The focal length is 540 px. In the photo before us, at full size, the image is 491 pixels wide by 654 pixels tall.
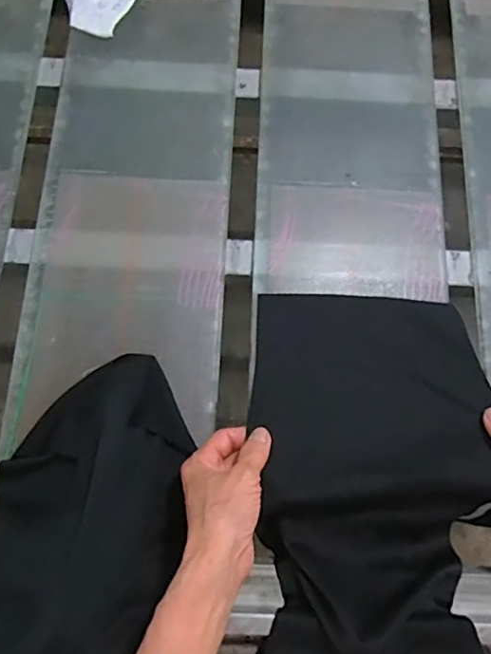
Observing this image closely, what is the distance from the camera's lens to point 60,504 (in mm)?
454

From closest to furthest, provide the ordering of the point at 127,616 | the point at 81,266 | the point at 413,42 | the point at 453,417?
1. the point at 127,616
2. the point at 453,417
3. the point at 81,266
4. the point at 413,42

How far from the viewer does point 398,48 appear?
599 mm

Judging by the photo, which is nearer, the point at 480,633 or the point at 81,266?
the point at 480,633

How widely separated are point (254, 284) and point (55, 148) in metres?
0.25

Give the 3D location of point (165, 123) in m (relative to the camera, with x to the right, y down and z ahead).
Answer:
(-0.084, -0.214, 0.559)

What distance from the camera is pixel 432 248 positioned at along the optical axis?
53.7cm

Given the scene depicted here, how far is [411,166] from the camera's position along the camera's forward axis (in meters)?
0.56

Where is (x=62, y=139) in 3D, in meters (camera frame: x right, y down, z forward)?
(-0.191, -0.196, 0.557)

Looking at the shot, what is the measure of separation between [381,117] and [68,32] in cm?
36.1

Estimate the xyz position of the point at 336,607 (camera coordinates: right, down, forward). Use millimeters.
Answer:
(71, 217, 421)

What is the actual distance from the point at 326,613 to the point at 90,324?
31.9cm

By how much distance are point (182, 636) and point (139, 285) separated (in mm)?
298

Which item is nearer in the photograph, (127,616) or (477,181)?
(127,616)

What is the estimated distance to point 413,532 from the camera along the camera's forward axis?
0.48 metres

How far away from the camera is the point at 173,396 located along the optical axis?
491 millimetres

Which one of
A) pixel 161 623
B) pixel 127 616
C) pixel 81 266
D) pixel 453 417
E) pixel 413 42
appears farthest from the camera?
pixel 413 42

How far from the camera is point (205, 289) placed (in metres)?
0.52

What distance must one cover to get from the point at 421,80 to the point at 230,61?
215 millimetres

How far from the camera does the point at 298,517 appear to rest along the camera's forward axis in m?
0.46

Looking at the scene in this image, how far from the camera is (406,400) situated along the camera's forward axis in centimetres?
48.1

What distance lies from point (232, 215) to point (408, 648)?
0.41m

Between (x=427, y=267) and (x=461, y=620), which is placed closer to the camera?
(x=461, y=620)
